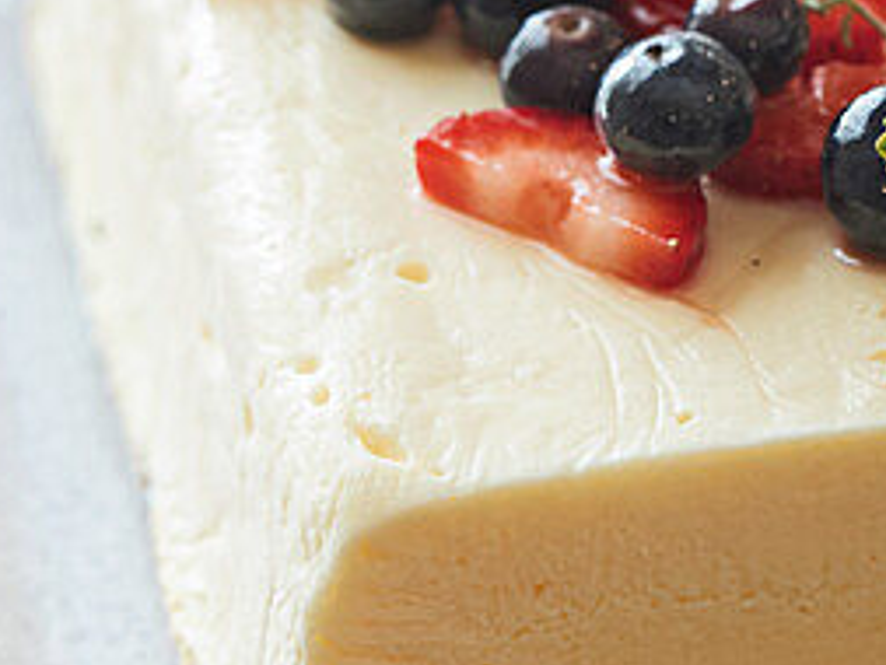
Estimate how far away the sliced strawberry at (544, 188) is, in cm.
91.2
